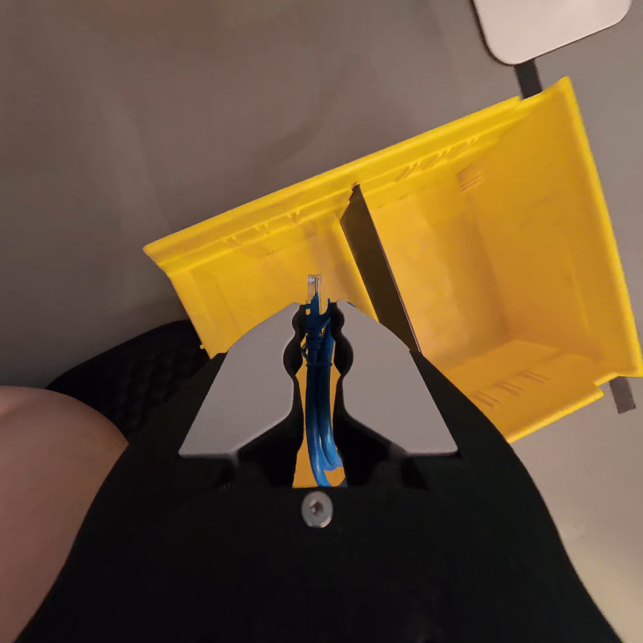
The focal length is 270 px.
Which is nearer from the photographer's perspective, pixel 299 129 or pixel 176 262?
pixel 176 262

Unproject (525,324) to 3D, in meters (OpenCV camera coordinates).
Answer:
(0.206, 0.003, 0.272)

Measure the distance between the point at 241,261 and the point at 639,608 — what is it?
2.313 ft

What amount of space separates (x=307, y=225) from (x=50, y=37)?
0.868ft

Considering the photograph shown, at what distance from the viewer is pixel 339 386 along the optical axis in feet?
0.268

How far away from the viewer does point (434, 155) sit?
191 millimetres

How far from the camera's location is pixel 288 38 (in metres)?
0.245

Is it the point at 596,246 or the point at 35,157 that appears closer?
the point at 596,246

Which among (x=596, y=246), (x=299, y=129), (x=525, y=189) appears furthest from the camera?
(x=299, y=129)

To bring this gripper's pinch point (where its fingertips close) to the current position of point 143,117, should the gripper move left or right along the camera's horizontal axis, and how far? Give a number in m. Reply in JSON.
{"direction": "left", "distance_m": 0.156}

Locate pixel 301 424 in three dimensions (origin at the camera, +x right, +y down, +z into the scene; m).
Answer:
(-0.006, 0.031, 0.080)

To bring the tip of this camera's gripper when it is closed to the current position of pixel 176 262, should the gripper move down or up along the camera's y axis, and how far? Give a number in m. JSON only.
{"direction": "up", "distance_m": 0.034}

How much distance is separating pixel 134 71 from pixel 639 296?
0.569 m

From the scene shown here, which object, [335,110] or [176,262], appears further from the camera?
[335,110]

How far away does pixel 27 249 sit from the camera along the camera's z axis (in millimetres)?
236

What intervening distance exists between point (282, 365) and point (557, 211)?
0.808 ft

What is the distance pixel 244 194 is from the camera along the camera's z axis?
0.832 feet

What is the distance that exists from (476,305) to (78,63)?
425 millimetres

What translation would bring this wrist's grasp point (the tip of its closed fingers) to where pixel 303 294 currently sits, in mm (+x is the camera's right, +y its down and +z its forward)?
(-16, -20, 120)

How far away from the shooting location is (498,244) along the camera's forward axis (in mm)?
265

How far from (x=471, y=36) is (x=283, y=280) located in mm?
302

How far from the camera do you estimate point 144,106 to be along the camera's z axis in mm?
237

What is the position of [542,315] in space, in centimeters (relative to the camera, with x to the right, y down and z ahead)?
(20.6, -0.5, 25.1)

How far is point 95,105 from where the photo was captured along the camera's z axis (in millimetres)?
233

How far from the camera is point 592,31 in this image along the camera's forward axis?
274 mm

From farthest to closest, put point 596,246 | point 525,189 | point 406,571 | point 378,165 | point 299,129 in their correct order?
point 299,129 → point 525,189 → point 596,246 → point 378,165 → point 406,571

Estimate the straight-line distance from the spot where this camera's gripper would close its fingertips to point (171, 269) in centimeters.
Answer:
12.1
